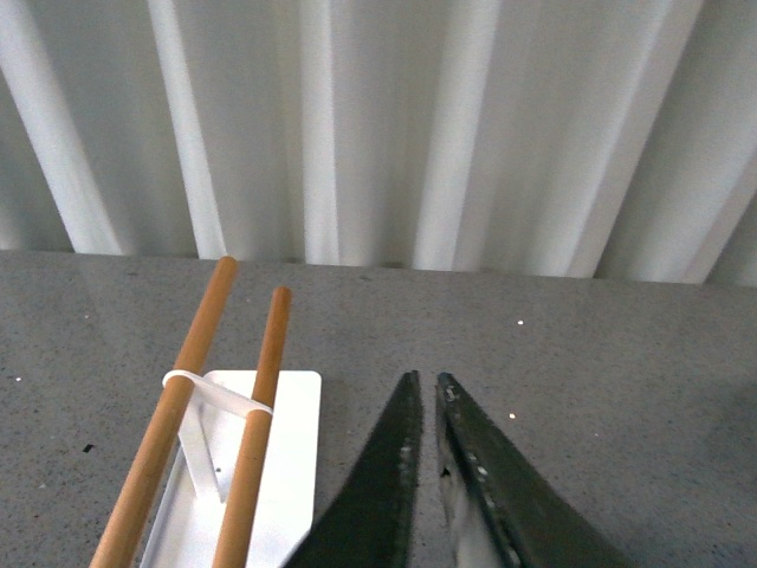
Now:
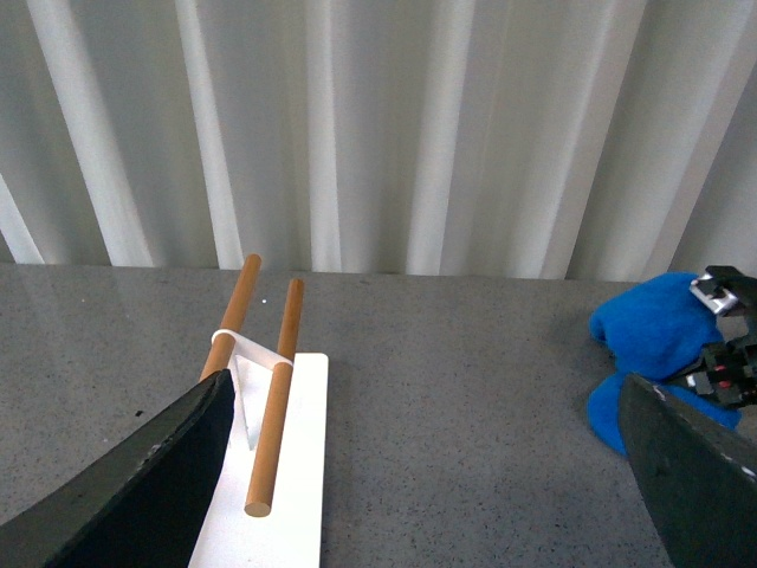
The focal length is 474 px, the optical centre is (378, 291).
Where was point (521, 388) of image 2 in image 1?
[550, 419]
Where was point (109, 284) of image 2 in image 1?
[67, 276]
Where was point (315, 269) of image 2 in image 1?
[308, 260]
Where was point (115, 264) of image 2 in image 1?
[77, 250]
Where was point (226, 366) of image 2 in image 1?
[178, 426]
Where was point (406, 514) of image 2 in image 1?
out of view
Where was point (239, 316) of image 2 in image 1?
[201, 351]
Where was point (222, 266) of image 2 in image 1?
[202, 256]
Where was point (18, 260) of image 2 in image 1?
out of view
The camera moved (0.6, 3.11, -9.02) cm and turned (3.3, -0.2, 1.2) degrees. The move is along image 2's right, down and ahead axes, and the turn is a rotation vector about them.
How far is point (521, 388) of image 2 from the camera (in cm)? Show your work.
Match in image 1: (550, 419)
Lens distortion: small
Without the rotation = (550, 419) rotated by (-3.3, 0.2, -1.2) degrees = (558, 445)
Shift in y = 445 - 388 = 57 px
Pixels from centre = 445 - 291 = 154 px
Depth = (focal length * move down - pixels from centre * move ahead) / shift = (474 * 3.11 - 154 * (-9.02)) / 57 = (1474.14 - (-1389.08)) / 57 = 2863.22 / 57 = 50.2 cm
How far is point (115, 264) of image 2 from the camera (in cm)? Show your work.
Match in image 1: (77, 250)
Lens distortion: small
Without the rotation = (77, 250) rotated by (-3.3, 0.2, -1.2) degrees = (80, 284)
Shift in x = 80 - 115 = -35 px
Pixels from centre = 80 - 378 = -298 px
Depth = (focal length * move right - pixels from centre * move ahead) / shift = (474 * 0.6 - (-298) * (-9.02)) / (-35) = (284.4 - 2687.96) / (-35) = -2403.56 / (-35) = 68.7 cm
